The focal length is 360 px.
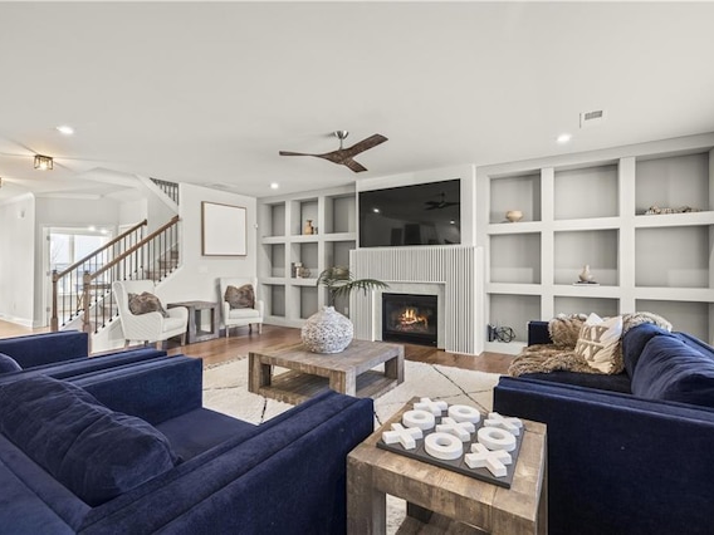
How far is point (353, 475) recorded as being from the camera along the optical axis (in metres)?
1.13

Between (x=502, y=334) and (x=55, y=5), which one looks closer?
(x=55, y=5)

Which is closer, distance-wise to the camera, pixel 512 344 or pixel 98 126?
pixel 98 126

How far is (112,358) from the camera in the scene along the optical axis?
200 centimetres

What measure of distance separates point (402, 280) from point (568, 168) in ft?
8.74

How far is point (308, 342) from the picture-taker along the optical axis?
10.5ft

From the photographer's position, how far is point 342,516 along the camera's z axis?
3.98ft

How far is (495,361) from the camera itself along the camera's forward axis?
465 cm

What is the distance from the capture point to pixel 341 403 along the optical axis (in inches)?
51.5

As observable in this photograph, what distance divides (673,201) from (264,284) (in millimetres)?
6739

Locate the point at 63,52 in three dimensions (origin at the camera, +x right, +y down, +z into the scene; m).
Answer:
(-1.91, -1.41, 2.31)

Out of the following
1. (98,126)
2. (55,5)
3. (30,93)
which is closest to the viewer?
(55,5)

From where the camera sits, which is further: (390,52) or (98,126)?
(98,126)

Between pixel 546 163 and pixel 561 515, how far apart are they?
14.3 feet

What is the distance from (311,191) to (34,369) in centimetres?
543

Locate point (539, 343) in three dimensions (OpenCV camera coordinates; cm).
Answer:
(169, 71, 340)

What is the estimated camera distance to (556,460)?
145 centimetres

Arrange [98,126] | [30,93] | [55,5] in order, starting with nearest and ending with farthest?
[55,5] < [30,93] < [98,126]

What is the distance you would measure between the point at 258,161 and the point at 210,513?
4663mm

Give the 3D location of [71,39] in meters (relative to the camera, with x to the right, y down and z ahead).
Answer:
(-1.77, -1.41, 2.19)

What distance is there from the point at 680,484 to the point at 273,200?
23.1 feet

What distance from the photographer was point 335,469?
3.81 ft

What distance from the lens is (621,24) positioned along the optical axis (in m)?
2.15
